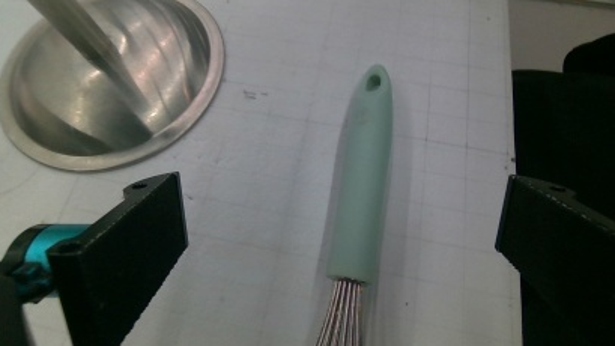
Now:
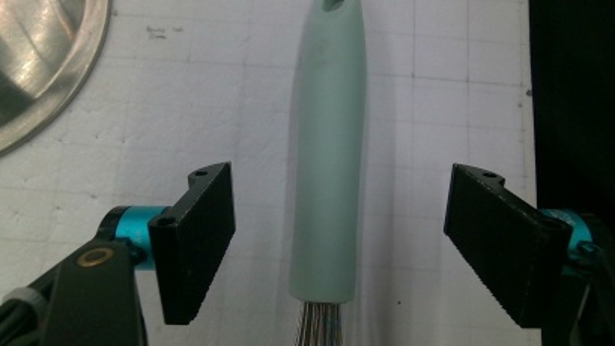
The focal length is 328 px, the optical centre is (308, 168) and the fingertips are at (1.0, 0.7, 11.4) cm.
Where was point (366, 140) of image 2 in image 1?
[389, 181]
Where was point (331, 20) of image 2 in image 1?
[370, 96]
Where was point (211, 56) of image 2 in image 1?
[285, 112]
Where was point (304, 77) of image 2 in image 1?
[349, 132]
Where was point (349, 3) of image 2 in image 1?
[384, 87]
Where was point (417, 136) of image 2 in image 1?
[427, 181]
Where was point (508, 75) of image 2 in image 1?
[497, 146]
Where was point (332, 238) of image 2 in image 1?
[360, 233]
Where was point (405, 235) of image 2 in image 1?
[414, 252]
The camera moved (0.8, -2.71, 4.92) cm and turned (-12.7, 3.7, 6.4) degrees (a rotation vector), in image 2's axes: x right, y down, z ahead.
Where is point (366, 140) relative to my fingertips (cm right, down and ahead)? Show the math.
Match in image 1: (389, 181)
Lens distortion: small
Corrected for the turn = (389, 181) rotated by (12.7, -3.7, -6.4) degrees = (365, 100)
Parallax in y = 100 - 140 = -40 px
Pixels from centre = 100 - 168 = -68 px
Depth = (focal length * move down - pixels from centre * move ahead) / parallax = (328 * (-2.71) - (-68) * 4.92) / (-40) = (-888.88 - (-334.56)) / (-40) = -554.32 / (-40) = 13.9 cm
Right of the camera = (x - centre x) * depth / focal length = (366 - 308) * 13.9 / 328 = 2.5 cm
Down from the camera = (y - centre y) * depth / focal length = (140 - 168) * 13.9 / 328 = -1.2 cm
Offset = (right, down, depth) - fingertips = (2.5, -1.2, 13.9) - (1.0, 0.7, 11.4) = (1.5, -1.9, 2.5) cm
If I closed now, would that point be between the fingertips? no
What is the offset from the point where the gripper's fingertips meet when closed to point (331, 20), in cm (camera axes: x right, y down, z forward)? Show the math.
Match in image 1: (370, 96)
Lens distortion: small
Corrected for the turn = (370, 96) rotated by (12.7, -3.7, -6.4) degrees = (339, 10)
Parallax in y = 10 - 20 = -10 px
Pixels from centre = 10 - 168 = -158 px
Depth = (focal length * move down - pixels from centre * move ahead) / parallax = (328 * (-2.71) - (-158) * 4.92) / (-10) = (-888.88 - (-777.36)) / (-10) = -111.52 / (-10) = 11.2 cm
Right of the camera = (x - centre x) * depth / focal length = (331 - 308) * 11.2 / 328 = 0.8 cm
Down from the camera = (y - centre y) * depth / focal length = (20 - 168) * 11.2 / 328 = -5.1 cm
Offset = (right, down, depth) - fingertips = (0.8, -5.1, 11.2) - (1.0, 0.7, 11.4) = (-0.2, -5.8, -0.2) cm
If I closed now, would that point be between the fingertips? no
